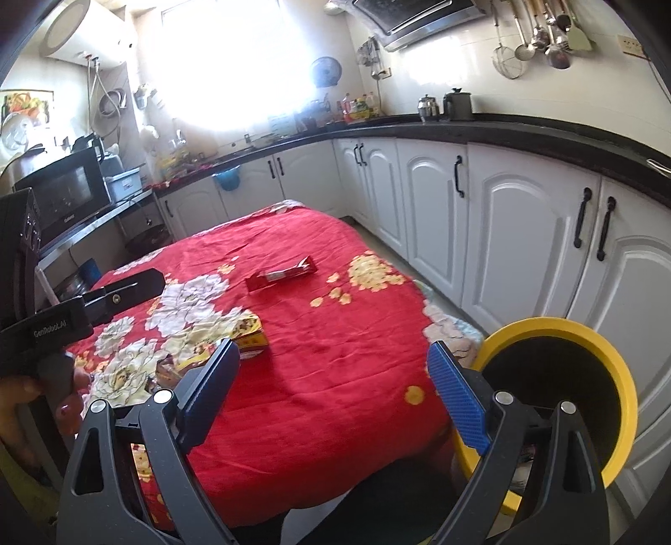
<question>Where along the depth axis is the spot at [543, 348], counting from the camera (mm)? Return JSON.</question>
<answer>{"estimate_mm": 274}</answer>
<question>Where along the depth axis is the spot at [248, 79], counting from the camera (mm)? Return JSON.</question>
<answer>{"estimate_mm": 1625}</answer>
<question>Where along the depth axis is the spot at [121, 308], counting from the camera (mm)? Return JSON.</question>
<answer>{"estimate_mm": 111}</answer>
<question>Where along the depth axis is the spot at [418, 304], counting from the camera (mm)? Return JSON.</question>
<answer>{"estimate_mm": 289}</answer>
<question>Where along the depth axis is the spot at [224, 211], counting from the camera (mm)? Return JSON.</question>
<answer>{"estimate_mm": 1605}</answer>
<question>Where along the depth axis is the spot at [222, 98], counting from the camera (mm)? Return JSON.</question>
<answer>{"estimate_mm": 1642}</answer>
